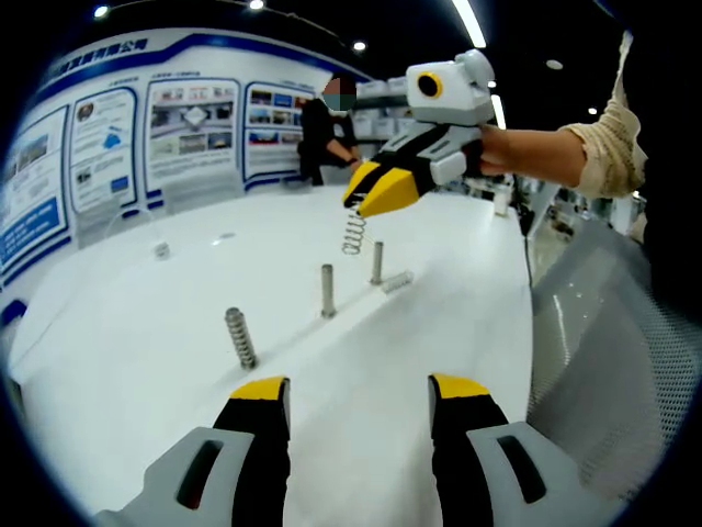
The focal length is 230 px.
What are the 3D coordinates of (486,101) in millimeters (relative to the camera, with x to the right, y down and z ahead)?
(119, -152, 145)

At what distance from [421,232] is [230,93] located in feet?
7.501

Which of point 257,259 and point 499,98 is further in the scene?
point 499,98

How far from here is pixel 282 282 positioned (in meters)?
0.309

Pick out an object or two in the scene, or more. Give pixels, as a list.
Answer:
- small steel spring (353, 232)

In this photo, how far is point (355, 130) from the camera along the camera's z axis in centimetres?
262.9

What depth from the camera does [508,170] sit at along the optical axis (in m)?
0.214

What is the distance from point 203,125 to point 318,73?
5.402 feet

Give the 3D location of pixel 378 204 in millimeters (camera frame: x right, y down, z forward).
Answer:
(17, -48, 167)

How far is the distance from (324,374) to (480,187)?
600.3 cm

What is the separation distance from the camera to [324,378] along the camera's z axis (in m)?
0.173

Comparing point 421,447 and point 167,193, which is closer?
point 421,447

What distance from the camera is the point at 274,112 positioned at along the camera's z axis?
1.989 meters

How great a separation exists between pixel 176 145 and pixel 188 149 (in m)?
0.134

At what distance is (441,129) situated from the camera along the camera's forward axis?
185mm

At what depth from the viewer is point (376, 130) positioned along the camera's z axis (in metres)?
2.503

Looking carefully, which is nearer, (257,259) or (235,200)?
(257,259)

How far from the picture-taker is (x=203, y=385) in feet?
0.480
